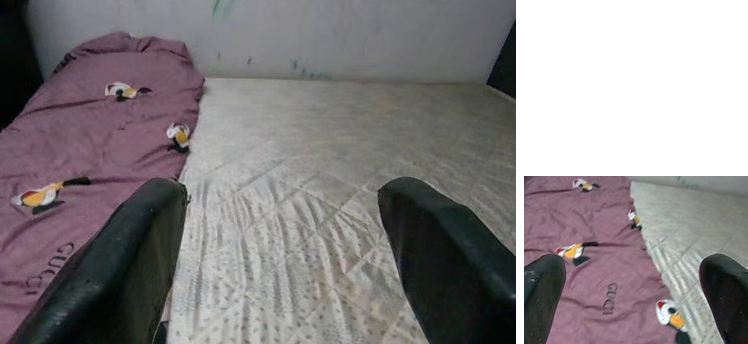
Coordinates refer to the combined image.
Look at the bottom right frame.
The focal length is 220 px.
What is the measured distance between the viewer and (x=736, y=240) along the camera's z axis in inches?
37.03

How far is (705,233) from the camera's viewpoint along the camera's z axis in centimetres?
92.7

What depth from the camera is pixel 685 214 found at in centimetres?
103.9

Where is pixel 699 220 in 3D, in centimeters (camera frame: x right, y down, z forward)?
(29.7, -18.7, 102.5)

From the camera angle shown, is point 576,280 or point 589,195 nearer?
point 576,280

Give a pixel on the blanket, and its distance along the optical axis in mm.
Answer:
[587, 264], 579 mm

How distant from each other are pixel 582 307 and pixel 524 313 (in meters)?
0.43

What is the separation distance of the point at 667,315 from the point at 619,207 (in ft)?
1.69

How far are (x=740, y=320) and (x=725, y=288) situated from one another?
0.042 ft

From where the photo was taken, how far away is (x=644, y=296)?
0.53 meters

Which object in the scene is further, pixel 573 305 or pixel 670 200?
pixel 670 200

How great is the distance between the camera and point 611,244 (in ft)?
2.21

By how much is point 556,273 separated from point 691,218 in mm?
997

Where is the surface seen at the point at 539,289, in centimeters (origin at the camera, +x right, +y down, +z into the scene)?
(-3.2, 1.0, 7.0)

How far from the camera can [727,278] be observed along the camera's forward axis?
0.266 ft

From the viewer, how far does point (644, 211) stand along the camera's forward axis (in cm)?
96.9

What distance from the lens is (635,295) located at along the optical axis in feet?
1.72

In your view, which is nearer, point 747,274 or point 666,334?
point 747,274
